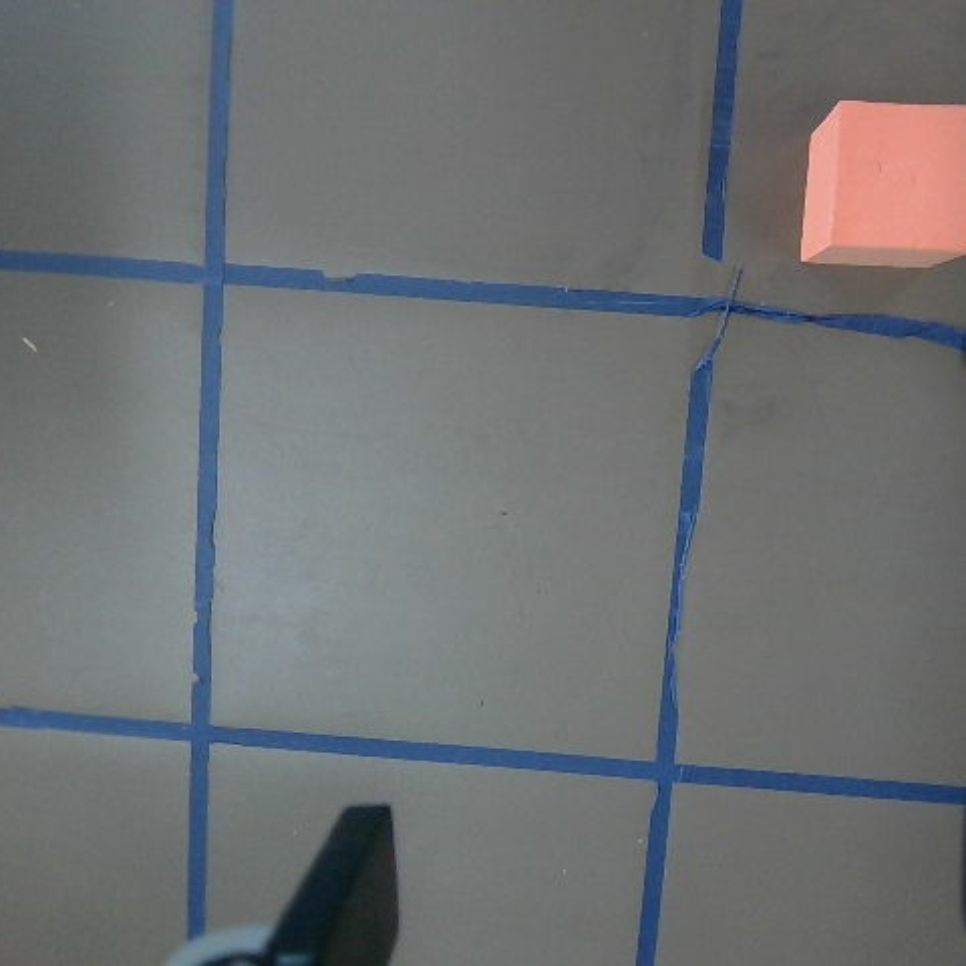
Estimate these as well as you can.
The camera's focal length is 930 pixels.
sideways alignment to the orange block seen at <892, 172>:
11 cm to the right
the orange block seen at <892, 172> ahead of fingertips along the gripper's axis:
25 cm
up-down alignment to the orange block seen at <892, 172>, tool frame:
16 cm up
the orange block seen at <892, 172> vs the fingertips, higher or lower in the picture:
higher
